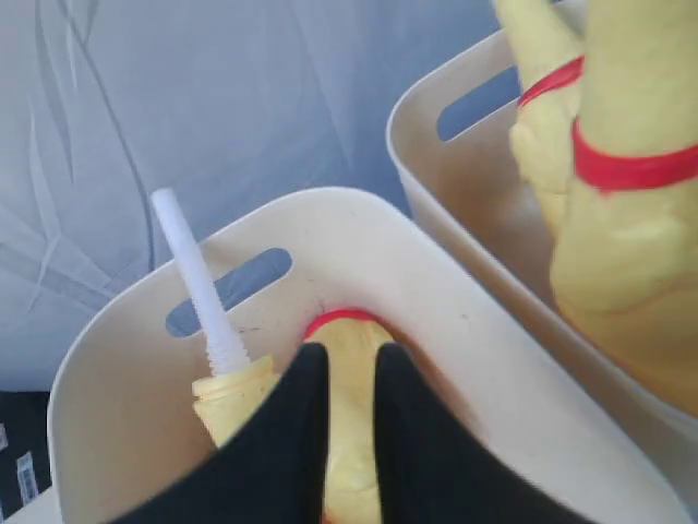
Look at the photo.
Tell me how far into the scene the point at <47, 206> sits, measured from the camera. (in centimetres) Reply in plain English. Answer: Along the camera's viewing axis, the point at <47, 206> is 41.0 centimetres out.
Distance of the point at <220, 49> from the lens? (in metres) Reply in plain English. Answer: From where the picture was taken, the point at <220, 49> is about 0.409 metres away.
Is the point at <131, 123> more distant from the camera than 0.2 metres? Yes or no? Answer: yes
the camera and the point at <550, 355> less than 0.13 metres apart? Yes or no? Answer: no
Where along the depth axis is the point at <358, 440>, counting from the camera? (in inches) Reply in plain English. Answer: Looking through the camera, the point at <358, 440> is about 10.2 inches away.
